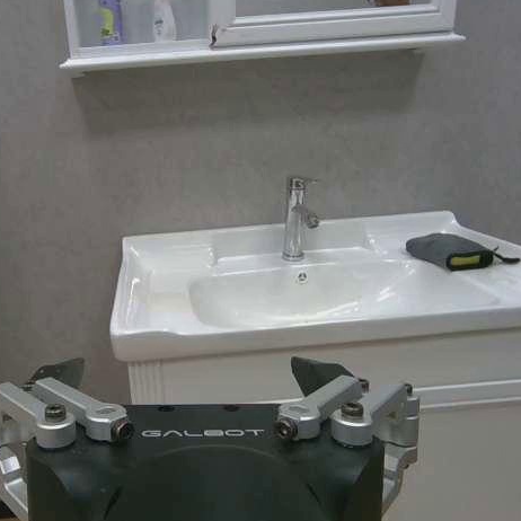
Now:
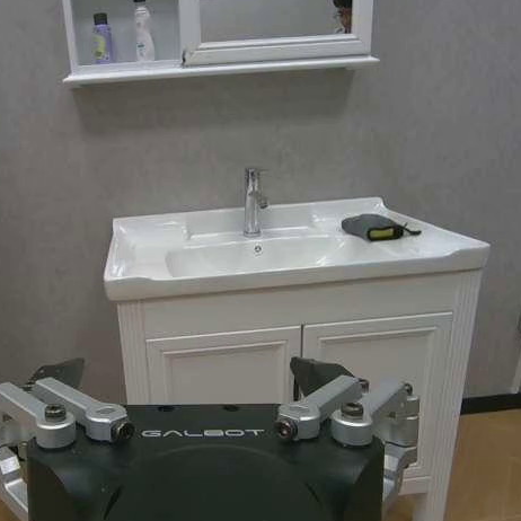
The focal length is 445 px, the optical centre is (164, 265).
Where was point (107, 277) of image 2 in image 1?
[116, 329]
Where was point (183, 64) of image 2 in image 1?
[212, 45]
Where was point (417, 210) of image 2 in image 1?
[497, 226]
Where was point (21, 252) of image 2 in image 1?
[13, 276]
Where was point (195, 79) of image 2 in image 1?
[226, 65]
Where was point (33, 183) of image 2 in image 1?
[25, 194]
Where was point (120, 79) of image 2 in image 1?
[132, 64]
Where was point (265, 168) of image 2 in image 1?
[312, 177]
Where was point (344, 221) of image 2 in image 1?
[410, 242]
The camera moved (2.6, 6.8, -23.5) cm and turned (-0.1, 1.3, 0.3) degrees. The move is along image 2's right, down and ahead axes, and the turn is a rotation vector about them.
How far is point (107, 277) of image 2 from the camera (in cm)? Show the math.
Match in image 1: (116, 329)
Lens distortion: small
Without the rotation = (116, 329) rotated by (0.1, -1.3, -0.3) degrees = (106, 329)
Shift in y = 329 − 277 = 52 px
Pixels from centre = 329 − 265 = 64 px
Depth = (focal length × move down − pixels from centre × move ahead) / shift = (445 × 6.8 − 64 × (-23.5)) / 52 = (3026 − (-1504)) / 52 = 4530 / 52 = 87.1 cm
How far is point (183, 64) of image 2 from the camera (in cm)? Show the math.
Match in image 1: (212, 45)
Lens distortion: small
Without the rotation = (212, 45) rotated by (0.1, -1.3, -0.3) degrees = (201, 44)
Shift in y = 44 − 64 = -20 px
Pixels from centre = 44 − 265 = -221 px
Depth = (focal length × move down − pixels from centre × move ahead) / shift = (445 × 6.8 − (-221) × (-23.5)) / (-20) = (3026 − 5193.5) / (-20) = -2167.5 / (-20) = 108.4 cm
